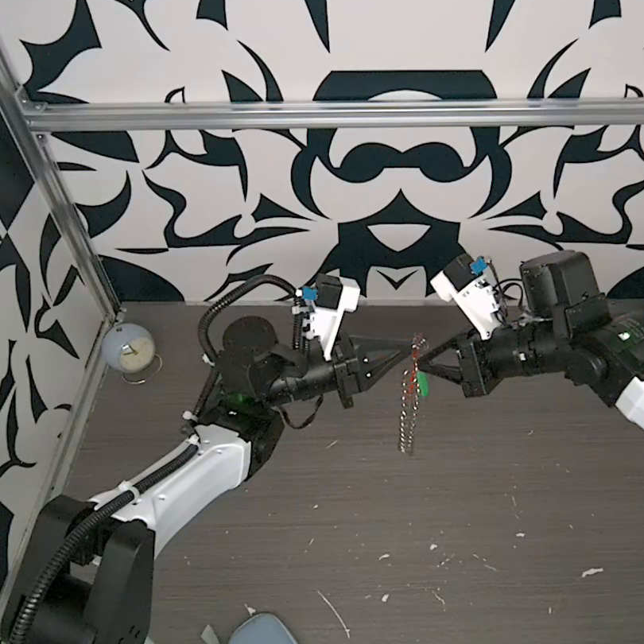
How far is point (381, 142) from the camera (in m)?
1.02
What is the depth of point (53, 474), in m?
1.05
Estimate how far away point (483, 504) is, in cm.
96.1
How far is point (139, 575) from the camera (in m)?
0.47
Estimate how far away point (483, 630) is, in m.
0.84
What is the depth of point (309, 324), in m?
0.69
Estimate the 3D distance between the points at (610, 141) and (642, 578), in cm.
70.9
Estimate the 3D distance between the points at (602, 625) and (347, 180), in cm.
81.7
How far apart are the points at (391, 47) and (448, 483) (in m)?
0.68
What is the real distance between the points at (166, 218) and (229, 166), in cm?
18.4
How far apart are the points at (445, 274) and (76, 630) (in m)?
0.47
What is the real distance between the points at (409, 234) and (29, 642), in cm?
90.5
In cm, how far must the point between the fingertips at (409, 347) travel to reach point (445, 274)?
11.4
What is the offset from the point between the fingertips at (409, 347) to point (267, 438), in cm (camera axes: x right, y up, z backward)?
-16.2, -10.3, 7.5
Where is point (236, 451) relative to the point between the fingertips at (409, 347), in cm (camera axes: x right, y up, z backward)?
-18.5, -11.1, 12.3
